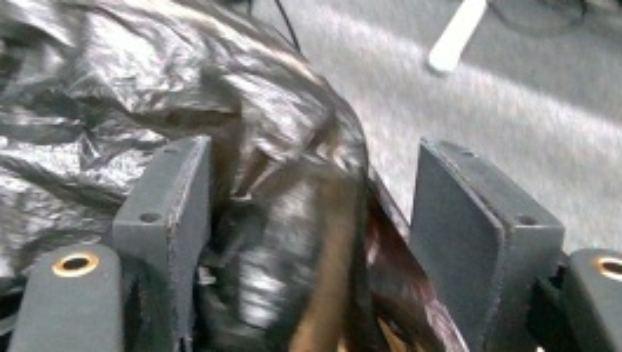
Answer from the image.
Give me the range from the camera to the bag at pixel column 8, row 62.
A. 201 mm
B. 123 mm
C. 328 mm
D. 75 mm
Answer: B. 123 mm
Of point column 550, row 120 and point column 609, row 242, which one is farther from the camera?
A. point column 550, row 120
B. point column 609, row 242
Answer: A. point column 550, row 120
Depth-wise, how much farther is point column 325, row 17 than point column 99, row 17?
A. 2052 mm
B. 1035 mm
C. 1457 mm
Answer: C. 1457 mm
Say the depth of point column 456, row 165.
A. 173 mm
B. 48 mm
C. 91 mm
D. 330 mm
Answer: C. 91 mm
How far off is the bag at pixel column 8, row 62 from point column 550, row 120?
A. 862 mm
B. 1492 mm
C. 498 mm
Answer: B. 1492 mm
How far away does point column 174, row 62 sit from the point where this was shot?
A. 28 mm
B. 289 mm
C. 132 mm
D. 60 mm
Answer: C. 132 mm
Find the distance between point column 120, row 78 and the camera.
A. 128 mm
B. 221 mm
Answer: A. 128 mm
